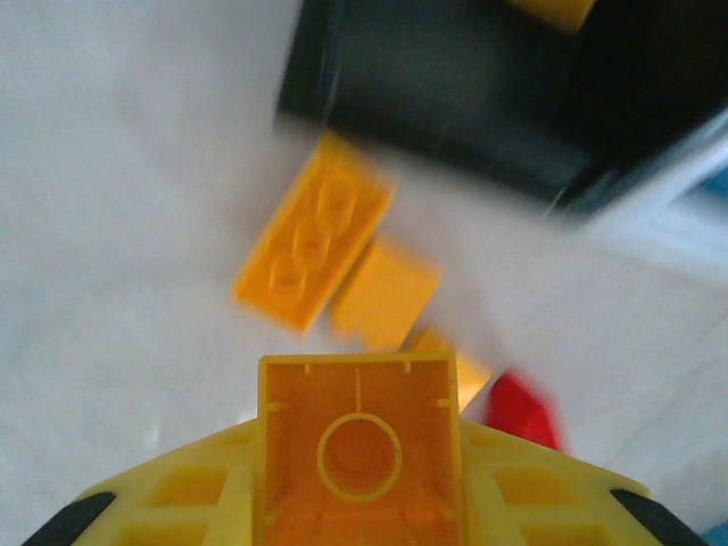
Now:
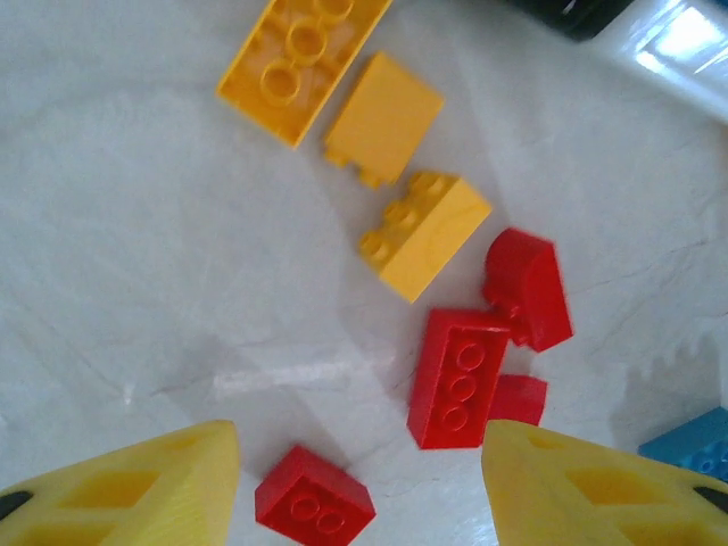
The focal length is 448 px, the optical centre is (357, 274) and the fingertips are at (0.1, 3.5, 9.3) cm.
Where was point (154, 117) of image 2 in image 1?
[174, 304]
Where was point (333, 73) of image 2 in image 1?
[335, 270]
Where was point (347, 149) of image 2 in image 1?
[352, 326]
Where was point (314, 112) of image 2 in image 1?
[319, 302]
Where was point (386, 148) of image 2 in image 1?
[389, 321]
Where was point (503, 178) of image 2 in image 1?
[501, 325]
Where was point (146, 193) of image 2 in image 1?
[166, 369]
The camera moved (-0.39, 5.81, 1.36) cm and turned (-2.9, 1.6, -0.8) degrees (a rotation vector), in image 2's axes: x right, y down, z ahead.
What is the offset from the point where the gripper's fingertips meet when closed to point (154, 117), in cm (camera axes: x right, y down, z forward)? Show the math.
Same point in image 1: (174, 304)
Lens distortion: small
Corrected for the turn = (174, 304) rotated by (2.9, -1.6, 0.8) degrees = (159, 279)
Parallax in y = 279 - 117 = 162 px
Pixels from centre = 279 - 274 = 5 px
Depth = (focal length × move down - pixels from centre × move ahead) / parallax = (448 × 5.81 - 5 × 1.36) / 162 = (2602.88 - 6.8) / 162 = 2596.08 / 162 = 16.0 cm
Right of the camera = (x - centre x) × depth / focal length = (154 - 357) × 16.0 / 448 = -7.2 cm
Down from the camera = (y - centre y) × depth / focal length = (117 - 274) × 16.0 / 448 = -5.6 cm
From the fingertips = (right, down, depth) - fingertips = (-7.2, -5.6, 16.0) - (0.1, 3.5, 9.3) = (-7.3, -9.1, 6.7) cm
Would closing now pinch that exact spot? no
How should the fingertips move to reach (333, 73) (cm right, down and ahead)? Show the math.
Same point in image 1: (335, 270)
Lens distortion: small
Corrected for the turn = (335, 270) rotated by (2.9, -1.6, 0.8) degrees = (323, 247)
Parallax in y = 247 - 73 = 174 px
Pixels from centre = 247 - 274 = -27 px
Depth = (focal length × move down - pixels from centre × move ahead) / parallax = (448 × 5.81 - (-27) × 1.36) / 174 = (2602.88 - (-36.72)) / 174 = 2639.6 / 174 = 15.2 cm
Right of the camera = (x - centre x) × depth / focal length = (333 - 357) × 15.2 / 448 = -0.8 cm
Down from the camera = (y - centre y) × depth / focal length = (73 - 274) × 15.2 / 448 = -6.8 cm
From the fingertips = (right, down, depth) - fingertips = (-0.8, -6.8, 15.2) - (0.1, 3.5, 9.3) = (-0.9, -10.3, 5.9) cm
Would closing now pinch that exact spot? no
